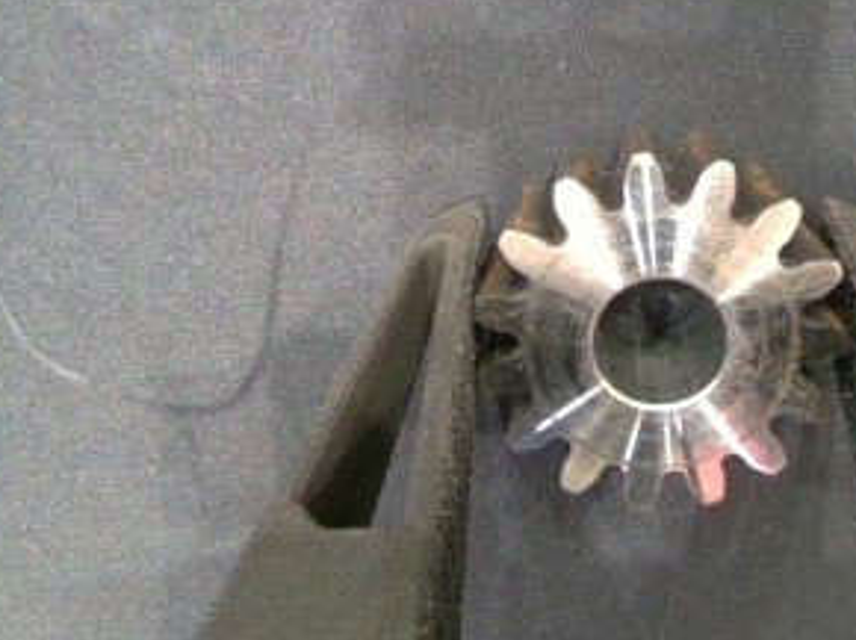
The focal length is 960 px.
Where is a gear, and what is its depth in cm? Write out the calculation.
Pixel: (659, 296)
Edge pixels: (666, 183), (679, 471)
Apparent size = √((679 - 666)² + (471 - 183)²) = 288 px
Actual size ≈ 3.2 cm
Depth = focal length · actual size / apparent size = 960 · 3.2 / 288 = 10.7 cm
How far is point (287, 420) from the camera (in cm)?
13.9
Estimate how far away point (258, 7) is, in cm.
12.2
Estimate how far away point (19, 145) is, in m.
0.13
